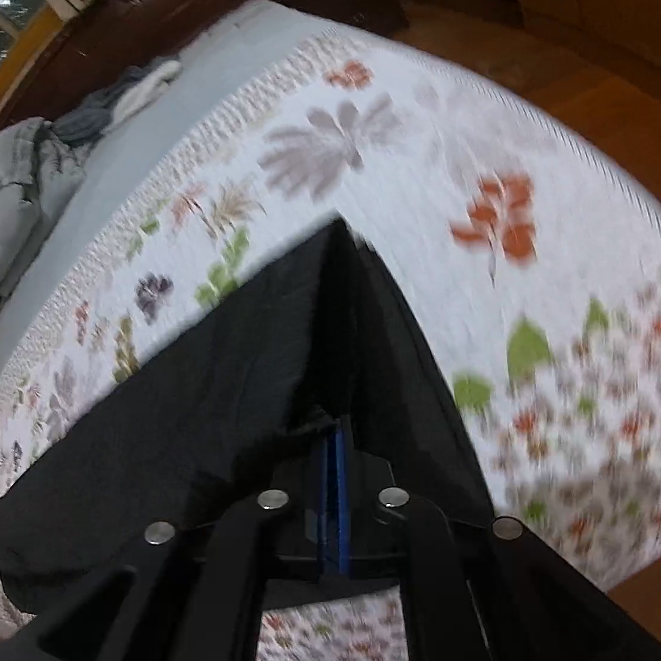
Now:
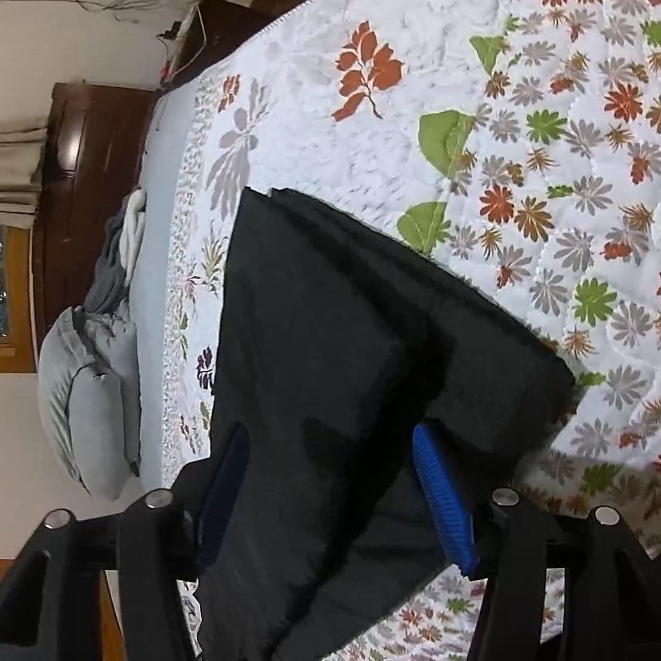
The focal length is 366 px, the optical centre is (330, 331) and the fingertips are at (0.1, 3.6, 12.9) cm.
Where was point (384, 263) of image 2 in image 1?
[433, 399]
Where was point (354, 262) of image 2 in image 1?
[408, 375]
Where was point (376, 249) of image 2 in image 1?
[429, 378]
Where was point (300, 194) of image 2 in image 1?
[389, 274]
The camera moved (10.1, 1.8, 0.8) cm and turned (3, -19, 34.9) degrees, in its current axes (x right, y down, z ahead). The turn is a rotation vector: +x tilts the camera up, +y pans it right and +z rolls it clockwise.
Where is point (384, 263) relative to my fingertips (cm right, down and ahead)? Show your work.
Match in image 1: (433, 399)
Lens distortion: small
With the camera's turn undone = (433, 399) rotated by (-3, 19, -34.9) degrees = (610, 306)
Disparity in x = 610 - 384 = 226 px
Pixels from centre = 610 - 330 = 280 px
Depth = (focal length × move right - pixels from centre × move ahead) / disparity = (366 × 10.1 - 280 × 0.8) / 226 = (3696.6 - 224) / 226 = 3472.6 / 226 = 15.4 cm
Right of the camera = (x - centre x) × depth / focal length = (384 - 330) × 15.4 / 366 = 2.3 cm
Down from the camera = (y - centre y) × depth / focal length = (263 - 331) × 15.4 / 366 = -2.9 cm
Offset = (right, down, depth) - fingertips = (2.3, -2.9, 15.4) - (0.1, 3.6, 12.9) = (2.2, -6.5, 2.5) cm
Would the fingertips close on that exact spot? no
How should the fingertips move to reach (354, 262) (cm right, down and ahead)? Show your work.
Match in image 1: (408, 375)
Lens distortion: small
With the camera's turn undone = (408, 375) rotated by (-3, 19, -34.9) degrees = (563, 301)
Disparity in x = 563 - 354 = 209 px
Pixels from centre = 563 - 330 = 233 px
Depth = (focal length × move right - pixels from centre × move ahead) / disparity = (366 × 10.1 - 233 × 0.8) / 209 = (3696.6 - 186.4) / 209 = 3510.2 / 209 = 16.8 cm
Right of the camera = (x - centre x) × depth / focal length = (354 - 330) × 16.8 / 366 = 1.1 cm
Down from the camera = (y - centre y) × depth / focal length = (262 - 331) × 16.8 / 366 = -3.2 cm
Offset = (right, down, depth) - fingertips = (1.1, -3.2, 16.8) - (0.1, 3.6, 12.9) = (1.0, -6.8, 3.9) cm
Would the fingertips close on that exact spot? no
